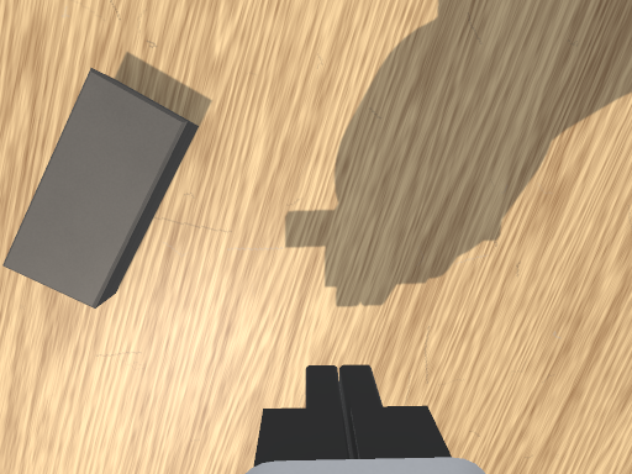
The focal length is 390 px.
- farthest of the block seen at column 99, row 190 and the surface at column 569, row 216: the surface at column 569, row 216
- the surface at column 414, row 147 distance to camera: 16.2 cm
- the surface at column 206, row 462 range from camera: 18.4 cm
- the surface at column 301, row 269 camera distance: 16.9 cm
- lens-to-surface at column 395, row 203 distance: 16.6 cm
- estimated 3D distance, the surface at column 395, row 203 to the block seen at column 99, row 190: 11.5 cm
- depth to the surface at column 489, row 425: 19.0 cm
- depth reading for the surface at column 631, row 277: 18.0 cm
